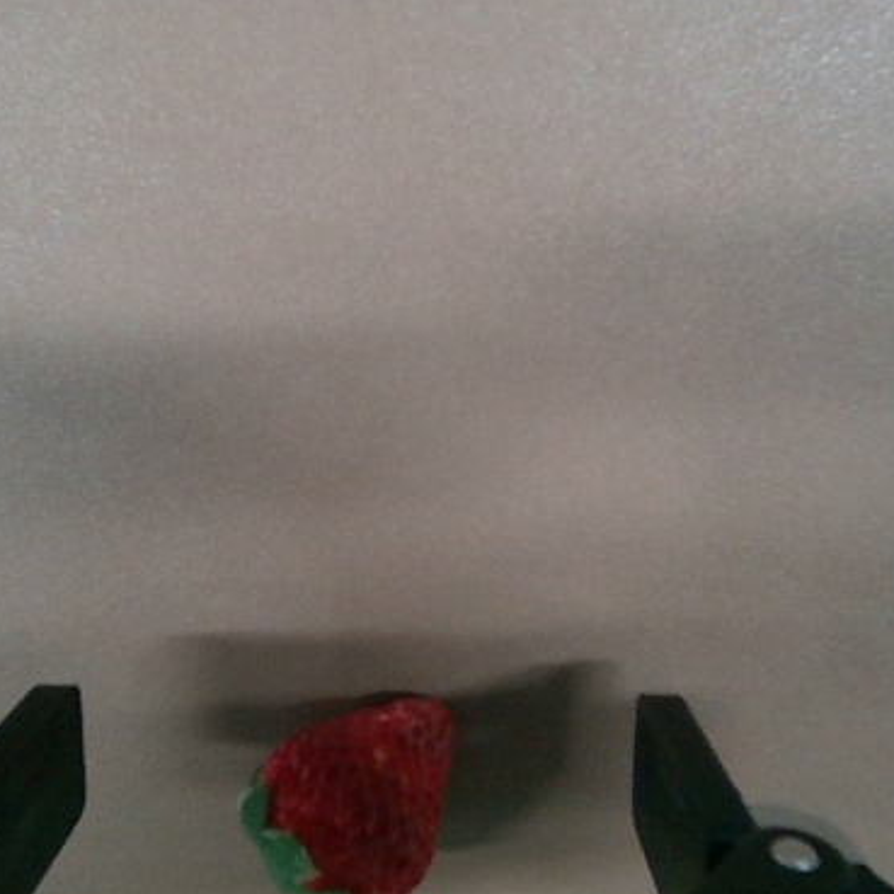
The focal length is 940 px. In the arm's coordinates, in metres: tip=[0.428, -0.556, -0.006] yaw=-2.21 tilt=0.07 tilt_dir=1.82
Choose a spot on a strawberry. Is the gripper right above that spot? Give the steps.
Strawberry: at (345, 805)
Where the gripper would land: (360, 746)
Offset right in the picture: about 0.001 m
Offset up in the picture: about 0.006 m, ignoring height (the point only appears below the landing spot because of the viewpoint)
Picture right, in the arm's axes = (cos(yaw), sin(yaw)) = (cos(-2.21), sin(-2.21)) = (-0.597, -0.803)
Picture up, in the arm's axes = (-sin(yaw), cos(yaw)) = (0.803, -0.597)
Move = offset right * picture right + offset up * picture up = 0.001 * (-0.597, -0.803) + 0.006 * (0.803, -0.597) = (0.004, -0.004) m
Goal = tip + move = (0.428, -0.556) + (0.004, -0.004) = (0.432, -0.560) m
Distance to move = sqrt(0.004^2 + (-0.004)^2) = 0.006 m
Lined up (within 0.02 m)? 0.006 < 0.02, so yes
